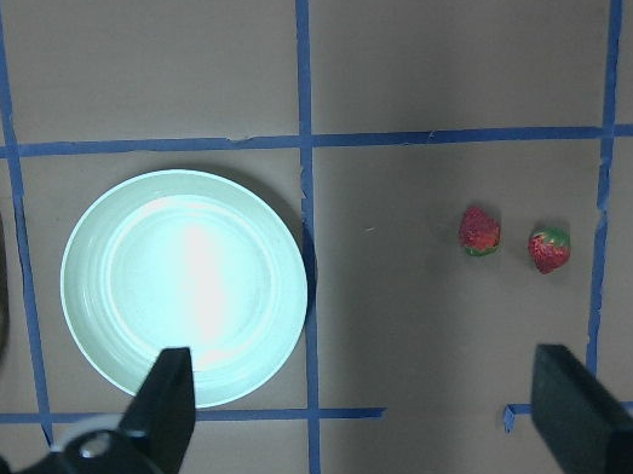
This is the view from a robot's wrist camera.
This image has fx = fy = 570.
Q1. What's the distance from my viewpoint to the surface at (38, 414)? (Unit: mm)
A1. about 503 millimeters

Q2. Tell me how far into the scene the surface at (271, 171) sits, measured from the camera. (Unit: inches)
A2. about 17.7 inches

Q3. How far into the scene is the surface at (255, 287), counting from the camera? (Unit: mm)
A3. about 466 millimeters

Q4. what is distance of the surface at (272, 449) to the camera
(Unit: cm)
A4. about 50.6 centimeters

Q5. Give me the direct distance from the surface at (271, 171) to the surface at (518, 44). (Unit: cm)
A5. about 21.2 centimeters

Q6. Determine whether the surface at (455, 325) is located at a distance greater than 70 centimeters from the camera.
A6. no

